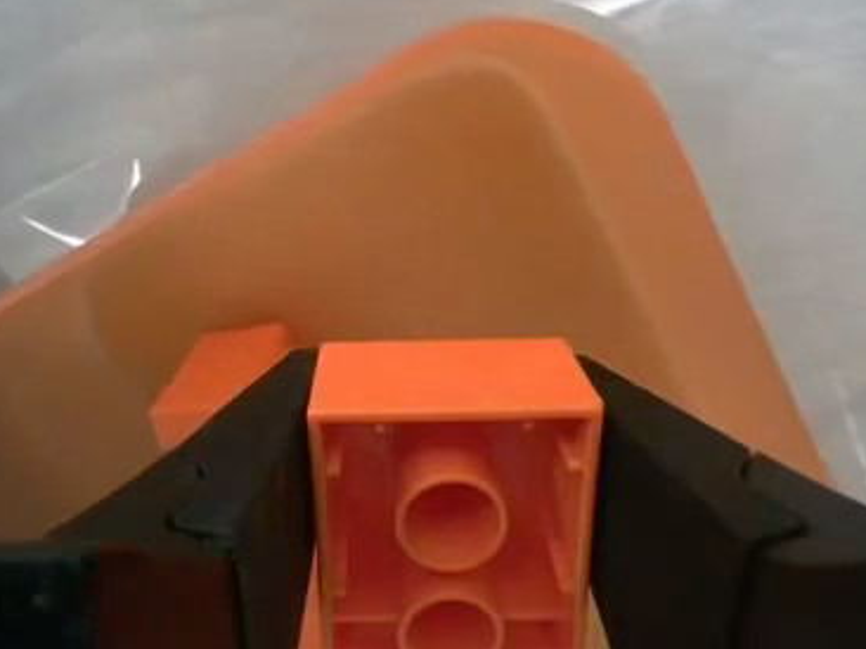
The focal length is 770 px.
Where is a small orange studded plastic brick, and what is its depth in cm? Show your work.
Pixel: (450, 422)
Edges: (318, 504), (592, 504)
Apparent size = 592 - 318 = 274 px
Physical size ~ 3.0 cm
Depth = focal length * physical size / apparent size = 770 * 3.0 / 274 = 8.4 cm
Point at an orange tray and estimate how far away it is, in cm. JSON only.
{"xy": [472, 204], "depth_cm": 14.9}
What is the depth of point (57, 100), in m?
0.15
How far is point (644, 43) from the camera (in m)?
0.14
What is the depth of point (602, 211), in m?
0.14
